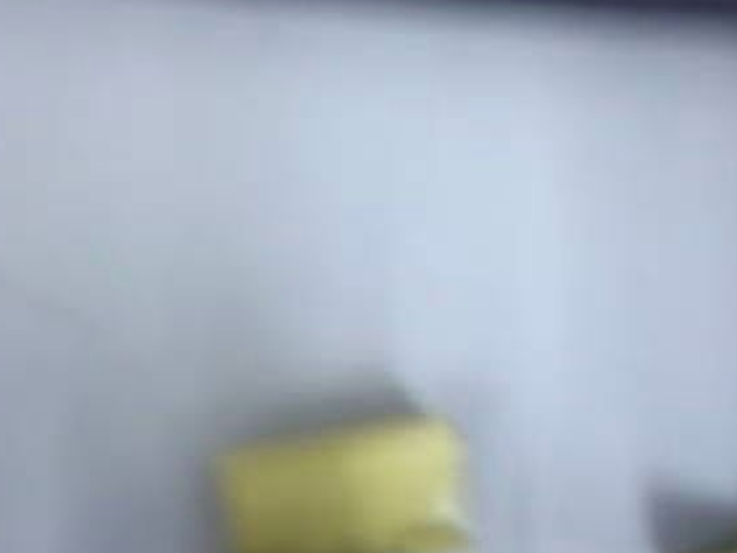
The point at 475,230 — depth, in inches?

5.5 in

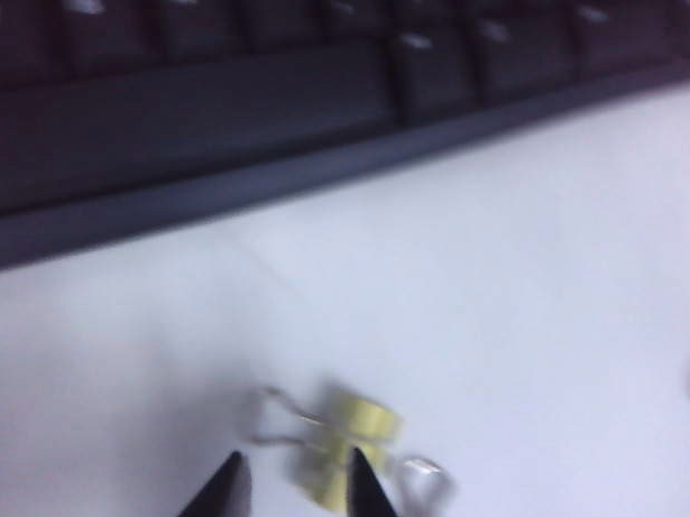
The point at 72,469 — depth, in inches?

4.2 in

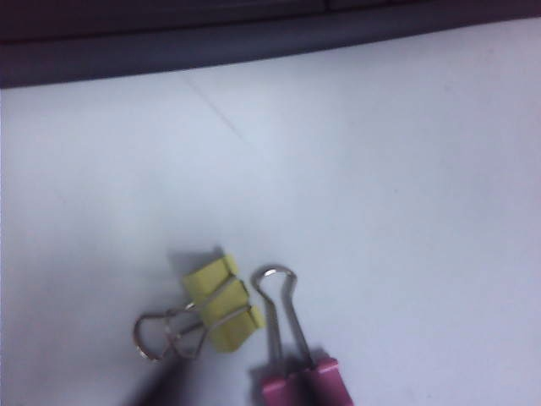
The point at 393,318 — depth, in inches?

5.2 in

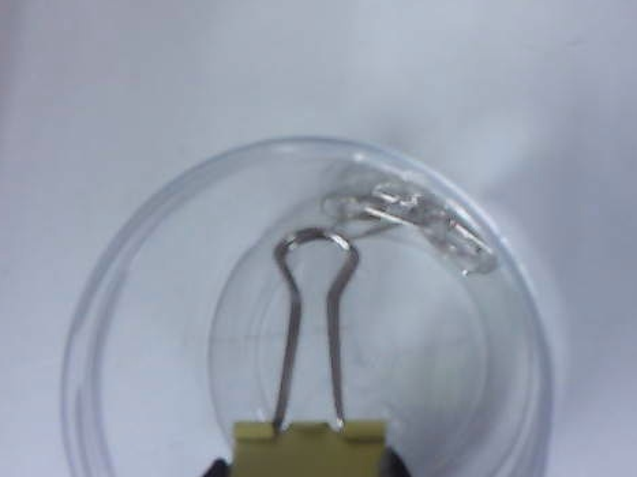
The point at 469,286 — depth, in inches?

6.9 in

